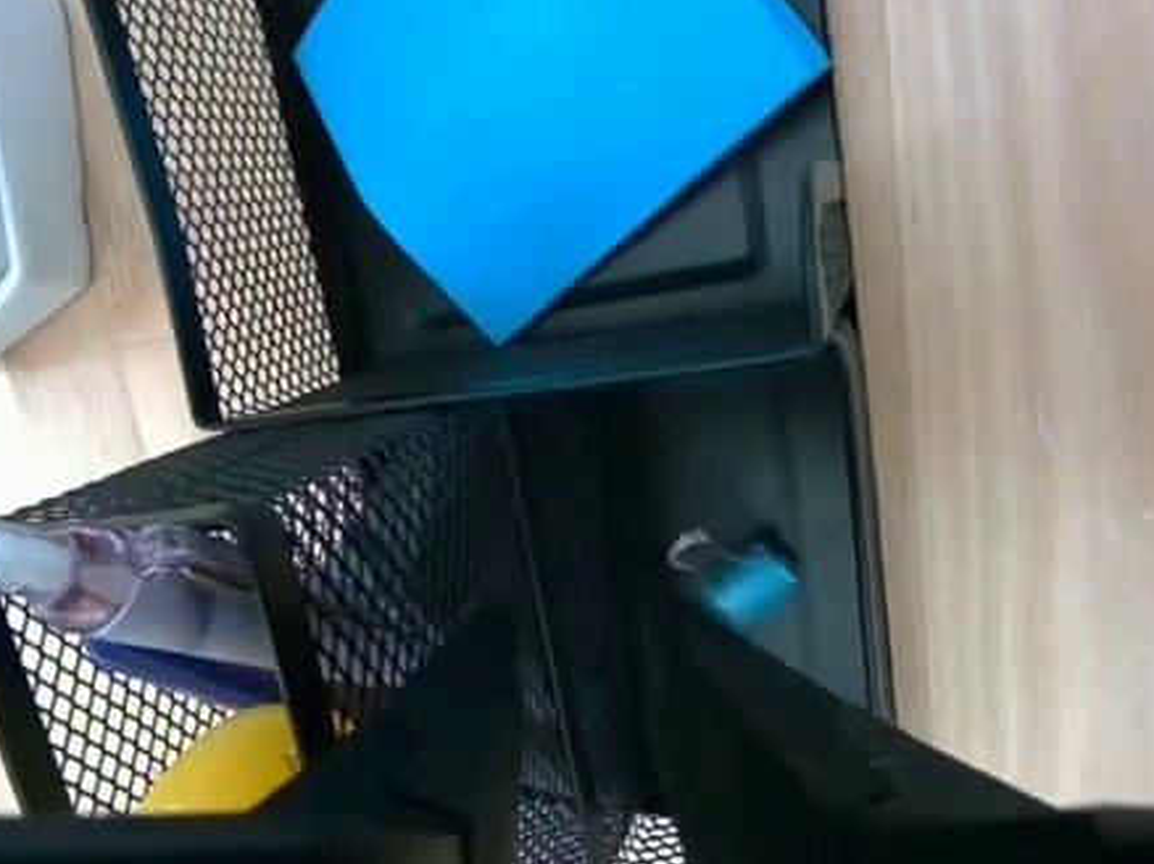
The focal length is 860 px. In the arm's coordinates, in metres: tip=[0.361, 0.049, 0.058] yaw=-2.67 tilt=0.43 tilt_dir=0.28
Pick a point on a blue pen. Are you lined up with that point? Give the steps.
Blue pen: at (733, 578)
Where the gripper would land: (684, 493)
Offset right in the picture ~ 0.011 m
Offset up in the picture ~ -0.017 m
Picture right, in the arm's axes = (cos(yaw), sin(yaw)) = (cos(-2.67), sin(-2.67)) = (-0.891, -0.454)
Picture up, in the arm's axes = (-sin(yaw), cos(yaw)) = (0.454, -0.891)
Move = offset right * picture right + offset up * picture up = 0.011 * (-0.891, -0.454) + (-0.017) * (0.454, -0.891) = (-0.018, 0.010) m
Goal = tip + move = (0.361, 0.049) + (-0.018, 0.010) = (0.343, 0.059) m
Length of the move = sqrt((-0.018)**2 + 0.010**2) = 0.021 m
Lined up (within 0.02 m)? 0.021 >= 0.02, so no
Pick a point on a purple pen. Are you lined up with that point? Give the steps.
Purple pen: at (109, 578)
Where the gripper would land: (684, 493)
Offset right in the picture ~ -0.030 m
Offset up in the picture ~ 0.018 m (as if seen from straight overhead; perspective puts the point's pixel below the landing spot)
Picture right, in the arm's axes = (cos(yaw), sin(yaw)) = (cos(-2.67), sin(-2.67)) = (-0.891, -0.454)
Picture up, in the arm's axes = (-sin(yaw), cos(yaw)) = (0.454, -0.891)
Move = offset right * picture right + offset up * picture up = -0.030 * (-0.891, -0.454) + 0.018 * (0.454, -0.891) = (0.035, -0.002) m
Goal = tip + move = (0.361, 0.049) + (0.035, -0.002) = (0.396, 0.047) m
Length of the move = sqrt(0.035**2 + (-0.002)**2) = 0.035 m
Lined up (within 0.02 m)? 0.035 >= 0.02, so no
